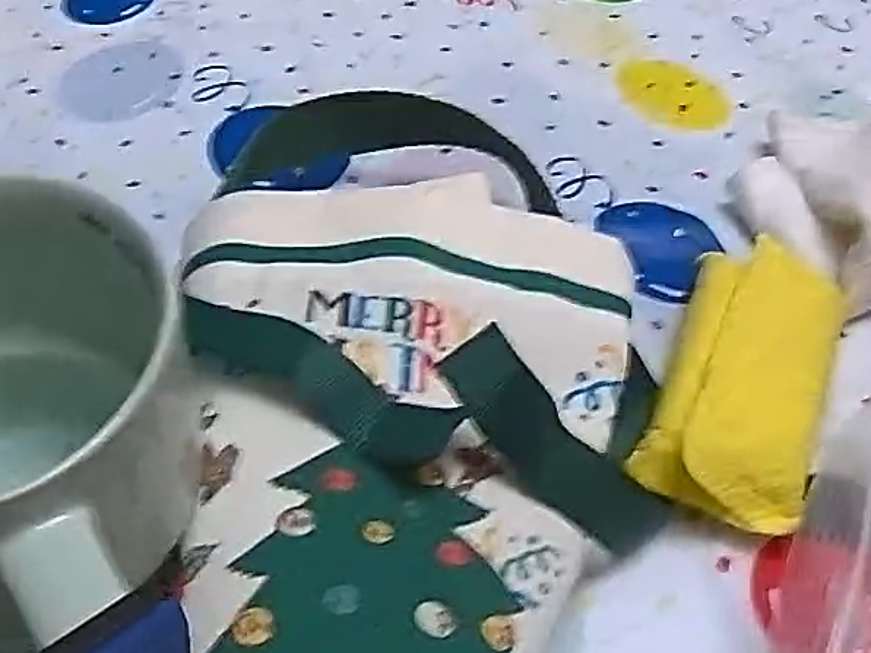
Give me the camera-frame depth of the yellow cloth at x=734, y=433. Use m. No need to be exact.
0.24 metres
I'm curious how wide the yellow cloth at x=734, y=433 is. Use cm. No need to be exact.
4 centimetres
